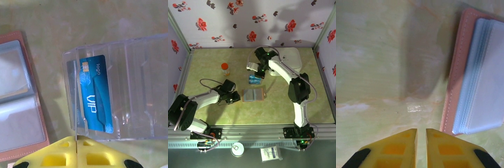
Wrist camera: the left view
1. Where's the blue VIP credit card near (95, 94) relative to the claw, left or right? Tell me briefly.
My answer: right.
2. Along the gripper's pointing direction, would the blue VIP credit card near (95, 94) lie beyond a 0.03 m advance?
yes
